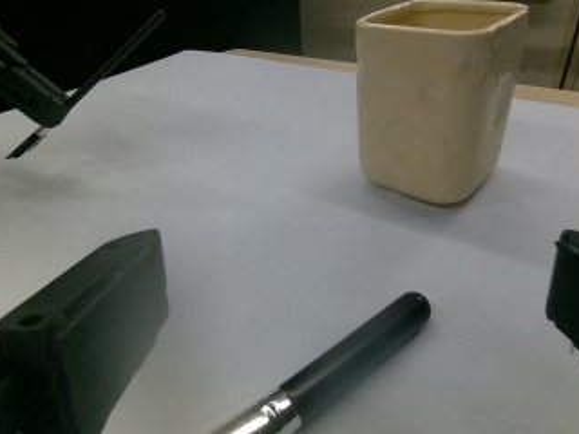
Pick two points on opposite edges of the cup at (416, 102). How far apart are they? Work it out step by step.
Physical size: about 9.5 cm
Endpoints: (359, 102), (511, 102)
Apparent size = 511 - 359 = 152 px
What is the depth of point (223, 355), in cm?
18.3
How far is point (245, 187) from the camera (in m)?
0.299
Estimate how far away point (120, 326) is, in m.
0.070
